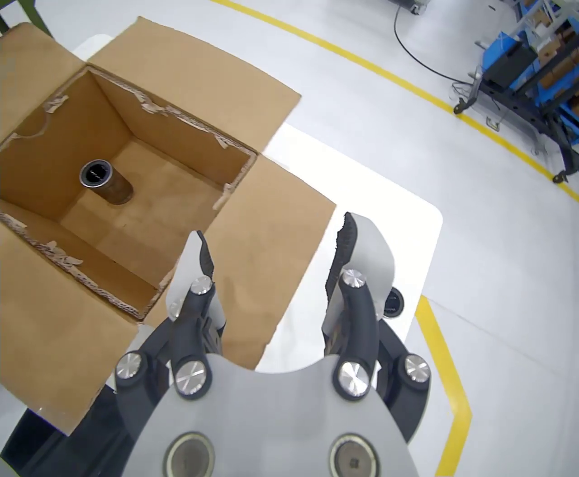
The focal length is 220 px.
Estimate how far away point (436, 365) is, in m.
0.954
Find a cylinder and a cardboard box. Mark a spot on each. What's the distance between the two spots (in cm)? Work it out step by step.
Cylinder: pixel (99, 176), depth ≈ 35.2 cm
Cardboard box: pixel (183, 118), depth ≈ 28.6 cm
Offset in the image plane ≈ 18.5 cm
Depth offset = 35.2 − 28.6 = 6.6 cm
Distance = √(offset in the image plane² + depth offset²) = √(18.5² + 6.6²) = 19.6 cm
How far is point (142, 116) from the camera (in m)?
0.336
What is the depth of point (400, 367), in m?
0.068
